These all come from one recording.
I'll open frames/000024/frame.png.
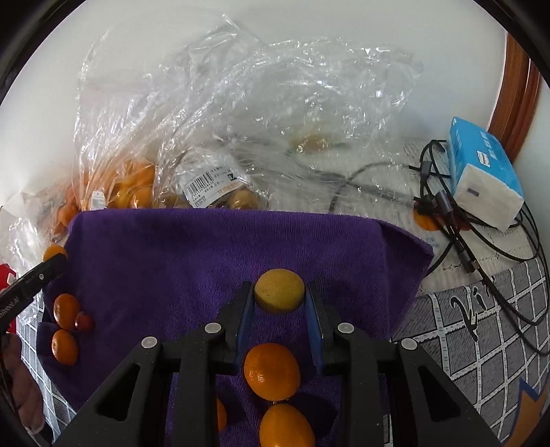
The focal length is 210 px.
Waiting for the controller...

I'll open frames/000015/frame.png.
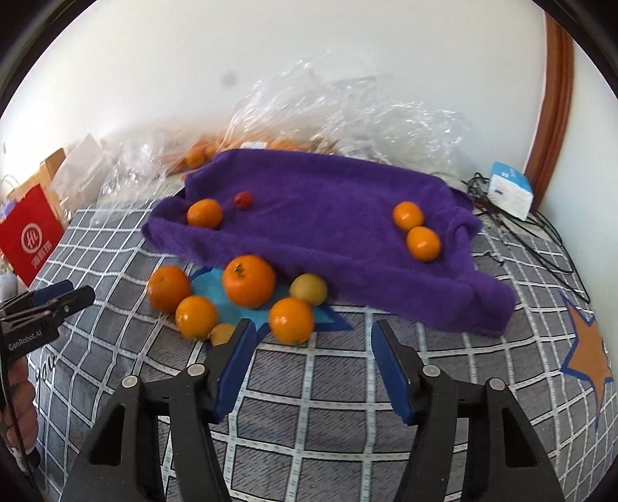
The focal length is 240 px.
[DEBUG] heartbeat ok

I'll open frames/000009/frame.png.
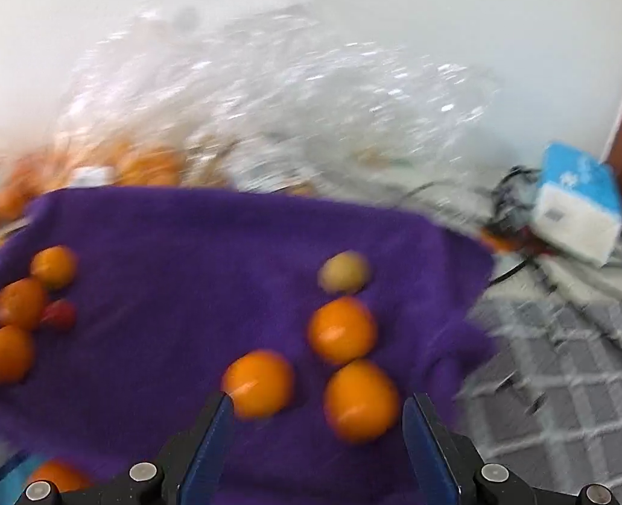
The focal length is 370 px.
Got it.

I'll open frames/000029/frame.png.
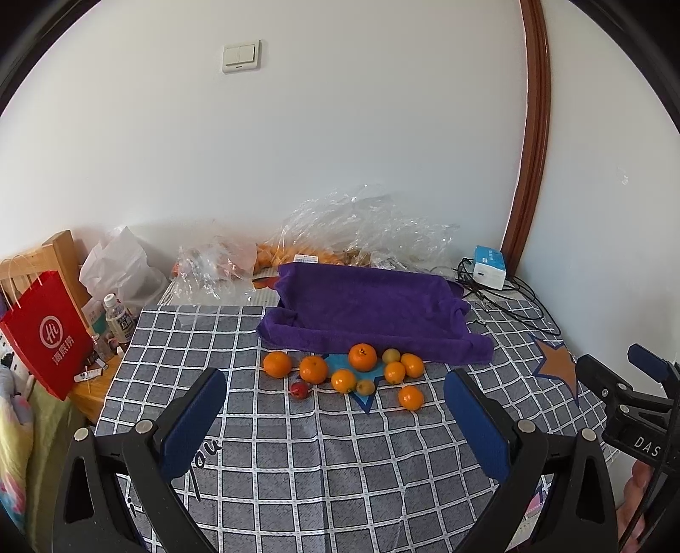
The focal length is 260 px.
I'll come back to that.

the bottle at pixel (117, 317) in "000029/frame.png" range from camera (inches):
16
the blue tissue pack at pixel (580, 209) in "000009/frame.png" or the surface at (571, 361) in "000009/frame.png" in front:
surface at (571, 361) in "000009/frame.png"
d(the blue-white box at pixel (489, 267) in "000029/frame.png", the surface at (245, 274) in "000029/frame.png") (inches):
22
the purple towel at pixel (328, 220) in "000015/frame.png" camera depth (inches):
10
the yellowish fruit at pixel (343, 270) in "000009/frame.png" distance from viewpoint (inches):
9
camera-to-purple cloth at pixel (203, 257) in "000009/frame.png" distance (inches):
10
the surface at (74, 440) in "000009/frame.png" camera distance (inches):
6
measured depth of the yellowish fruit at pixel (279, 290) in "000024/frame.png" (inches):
4
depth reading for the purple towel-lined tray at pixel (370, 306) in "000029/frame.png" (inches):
19
